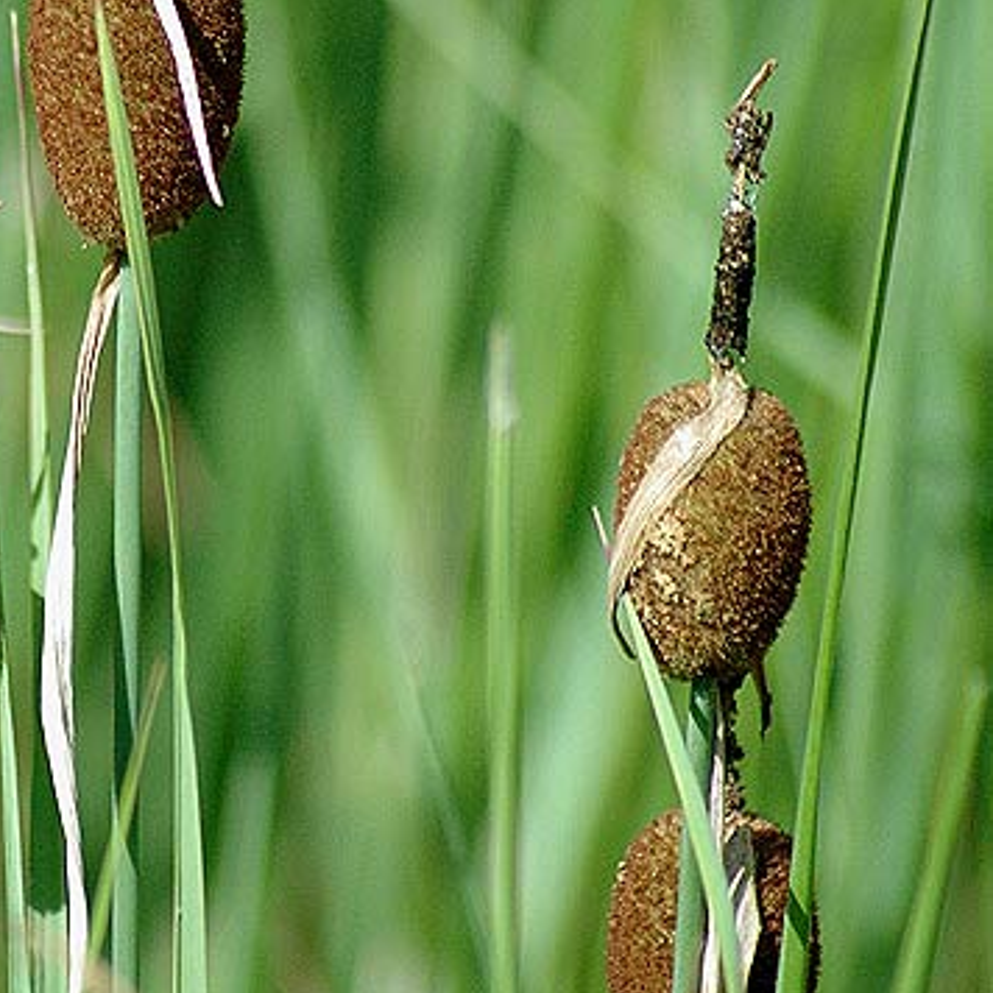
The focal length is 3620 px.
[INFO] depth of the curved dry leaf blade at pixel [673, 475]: 323 mm
